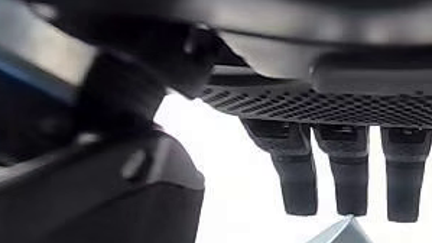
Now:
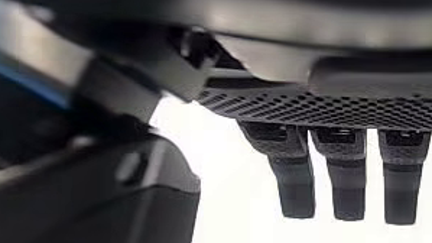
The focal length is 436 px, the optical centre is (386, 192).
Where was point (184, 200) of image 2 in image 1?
on the gripper
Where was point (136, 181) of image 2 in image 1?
on the gripper
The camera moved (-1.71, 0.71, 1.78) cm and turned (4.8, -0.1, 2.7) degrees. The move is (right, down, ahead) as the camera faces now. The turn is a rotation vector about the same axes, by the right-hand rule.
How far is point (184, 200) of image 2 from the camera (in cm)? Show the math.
In image 1: it moves with the camera, so can't triangulate
Depth by eye ≈ 7.2 cm
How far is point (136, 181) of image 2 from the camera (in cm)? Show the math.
In image 1: it moves with the camera, so can't triangulate
Depth by eye ≈ 6.3 cm
